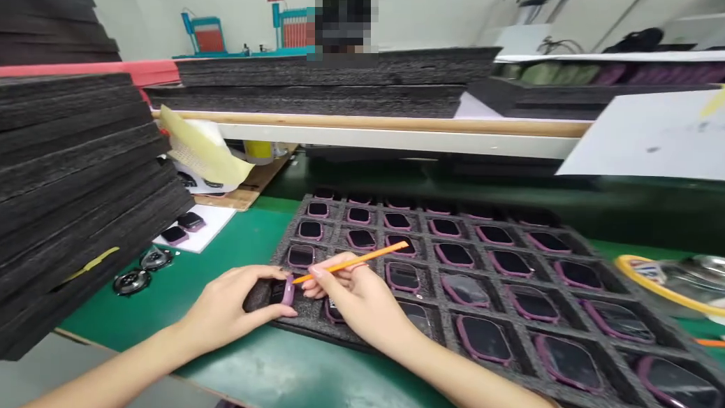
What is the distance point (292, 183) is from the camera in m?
0.689

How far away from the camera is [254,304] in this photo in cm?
23.6

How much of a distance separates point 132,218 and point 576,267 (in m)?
0.634

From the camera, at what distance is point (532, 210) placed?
0.536 metres

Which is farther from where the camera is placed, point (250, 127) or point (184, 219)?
point (184, 219)

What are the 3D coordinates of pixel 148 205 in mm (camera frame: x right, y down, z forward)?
(-339, 4, 273)

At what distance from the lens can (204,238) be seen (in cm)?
33.0

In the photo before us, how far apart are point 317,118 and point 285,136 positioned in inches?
2.18

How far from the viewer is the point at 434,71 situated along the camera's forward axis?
0.878ft

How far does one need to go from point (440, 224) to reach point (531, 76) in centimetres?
27.0

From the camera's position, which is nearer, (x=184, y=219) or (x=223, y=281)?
(x=223, y=281)

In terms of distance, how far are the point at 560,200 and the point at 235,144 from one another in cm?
83.9

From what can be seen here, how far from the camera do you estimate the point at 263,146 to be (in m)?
0.543

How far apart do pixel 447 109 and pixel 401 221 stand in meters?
0.232

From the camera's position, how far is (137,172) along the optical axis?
0.791 feet

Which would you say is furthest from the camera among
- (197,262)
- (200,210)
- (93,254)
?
(200,210)

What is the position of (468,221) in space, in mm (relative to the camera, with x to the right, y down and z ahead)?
(167, 39, 473)

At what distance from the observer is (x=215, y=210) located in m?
0.393

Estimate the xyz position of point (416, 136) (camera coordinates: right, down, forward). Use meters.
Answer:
(0.060, -0.111, 0.321)

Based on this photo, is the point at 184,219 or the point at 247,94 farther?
the point at 184,219

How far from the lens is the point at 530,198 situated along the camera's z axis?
29.20 inches

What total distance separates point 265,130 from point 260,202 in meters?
0.232

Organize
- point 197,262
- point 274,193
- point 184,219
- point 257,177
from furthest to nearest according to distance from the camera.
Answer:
point 274,193 → point 257,177 → point 184,219 → point 197,262
